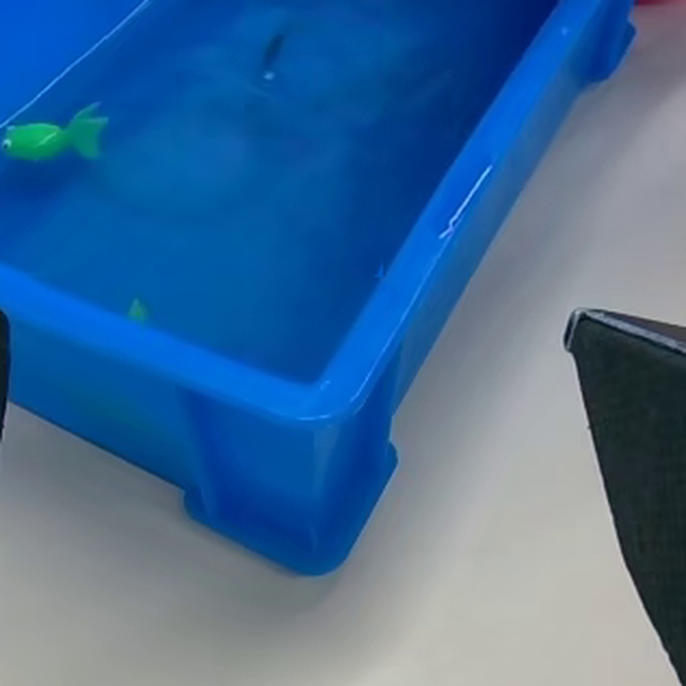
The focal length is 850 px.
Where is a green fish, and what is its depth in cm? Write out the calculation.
Location: (40, 141)
Edges: (2, 136), (99, 130)
Size in pixels = sqrt((99 - 2)**2 + (136 - 130)**2) = 97 px
Physical size ~ 3.5 cm
Depth = focal length * physical size / size in pixels = 850 * 3.5 / 97 = 30.7 cm
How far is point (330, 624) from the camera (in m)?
0.209
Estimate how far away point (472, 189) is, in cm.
19.1
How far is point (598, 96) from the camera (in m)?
0.311
